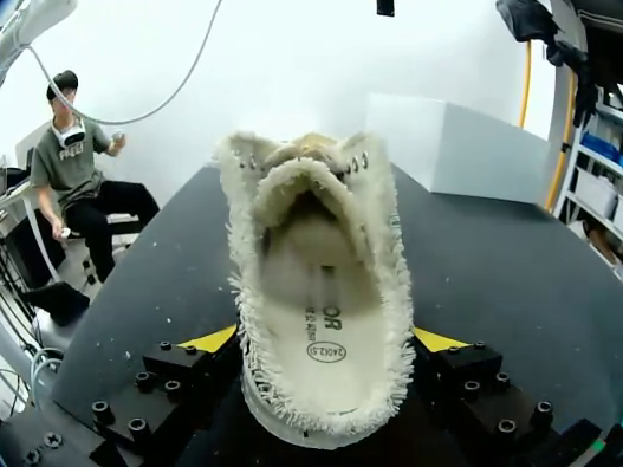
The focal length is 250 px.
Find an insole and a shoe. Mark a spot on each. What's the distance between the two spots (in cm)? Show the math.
Insole: at (322, 305), depth ≈ 12.2 cm
Shoe: at (322, 279), depth ≈ 13.6 cm
Gap in the image plane ≈ 1.1 cm
Depth gap = 13.6 − 12.2 = 1.4 cm
Total distance = √(gap in the image plane² + depth gap²) = √(1.1² + 1.4²) = 1.8 cm
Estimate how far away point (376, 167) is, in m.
0.115
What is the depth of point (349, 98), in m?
1.303
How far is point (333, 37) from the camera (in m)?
1.081
